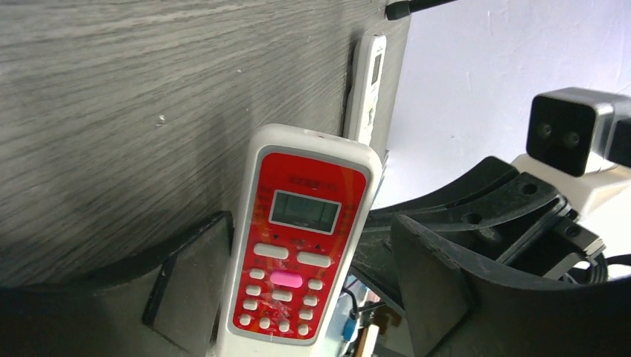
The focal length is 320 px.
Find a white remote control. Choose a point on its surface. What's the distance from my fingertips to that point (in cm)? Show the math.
Where the fingertips would meet: pixel (308, 219), depth ≈ 14.9 cm
White remote control: pixel (312, 175), depth ≈ 12.2 cm
Ahead = object depth − fingertip depth = 12.2 − 14.9 = -2.7 cm
Right of the fingertips ≈ 0.2 cm
Down from the fingertips ≈ -2.0 cm
Straight-line distance = √(ahead² + right² + down²) = √((-2.7)² + 0.2² + (-2.0)²) = 3.4 cm
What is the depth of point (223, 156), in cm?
14.0
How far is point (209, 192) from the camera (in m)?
0.14
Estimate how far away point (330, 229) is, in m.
0.13
